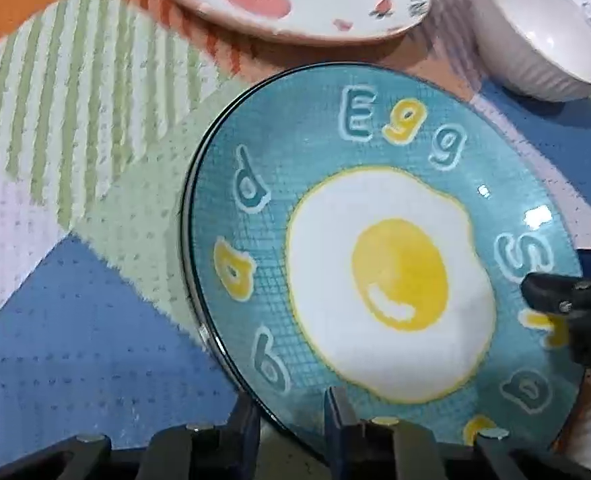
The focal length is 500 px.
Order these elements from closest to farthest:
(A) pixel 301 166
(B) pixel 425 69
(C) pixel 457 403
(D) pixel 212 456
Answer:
1. (D) pixel 212 456
2. (C) pixel 457 403
3. (A) pixel 301 166
4. (B) pixel 425 69

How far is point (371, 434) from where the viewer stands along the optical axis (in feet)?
0.33

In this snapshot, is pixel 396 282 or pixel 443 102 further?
pixel 443 102

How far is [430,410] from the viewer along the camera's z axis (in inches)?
7.25

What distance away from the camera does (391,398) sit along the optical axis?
182mm

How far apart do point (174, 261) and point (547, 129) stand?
0.927 ft

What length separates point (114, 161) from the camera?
0.22m

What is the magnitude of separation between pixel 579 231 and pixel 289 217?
216 mm

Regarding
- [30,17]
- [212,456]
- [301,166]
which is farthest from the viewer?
[30,17]

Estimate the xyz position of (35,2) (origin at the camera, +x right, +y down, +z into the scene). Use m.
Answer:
(-0.154, -0.147, 0.248)

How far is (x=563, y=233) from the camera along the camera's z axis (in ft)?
0.77

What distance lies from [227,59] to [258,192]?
107 mm

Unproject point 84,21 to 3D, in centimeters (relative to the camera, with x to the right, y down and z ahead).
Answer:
(-12.0, -12.8, 25.2)

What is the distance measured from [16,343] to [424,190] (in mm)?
204

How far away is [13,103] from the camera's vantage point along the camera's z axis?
0.720 ft

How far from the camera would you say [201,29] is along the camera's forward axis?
27.2 centimetres

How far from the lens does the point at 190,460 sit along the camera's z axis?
3.30 inches

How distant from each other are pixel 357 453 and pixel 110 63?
0.23 meters

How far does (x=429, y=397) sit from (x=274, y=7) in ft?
0.78

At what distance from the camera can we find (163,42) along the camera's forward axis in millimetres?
260

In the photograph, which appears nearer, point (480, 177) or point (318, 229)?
point (318, 229)

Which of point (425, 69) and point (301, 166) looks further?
point (425, 69)

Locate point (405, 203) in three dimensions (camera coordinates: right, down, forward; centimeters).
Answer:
(5.4, -1.8, 24.4)
